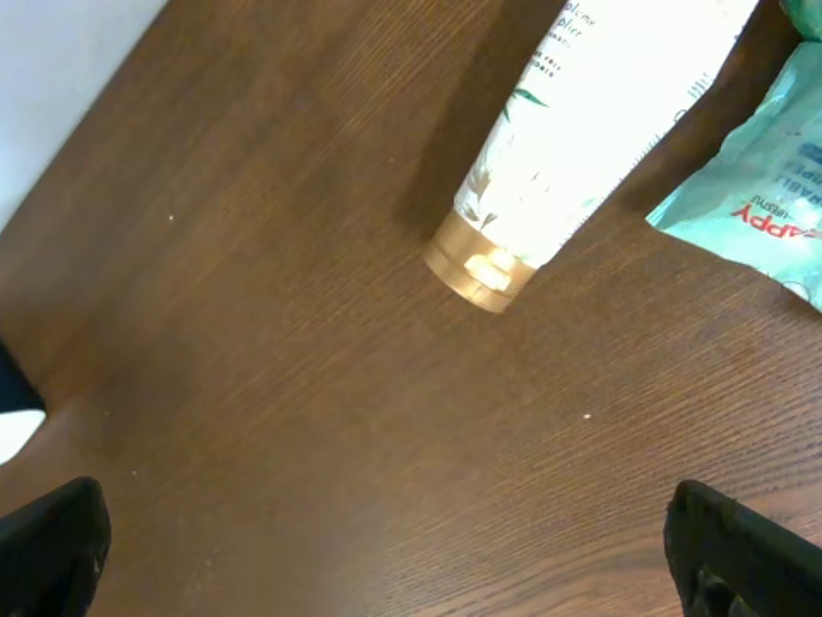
The gripper is lined up with the tube @ (x=631, y=53) once it moves 3.7 inches to the right and 2.8 inches up.
To touch the packet @ (x=805, y=204), the robot must shift its gripper 5.9 inches to the right, 0.9 inches up and 4.7 inches forward.
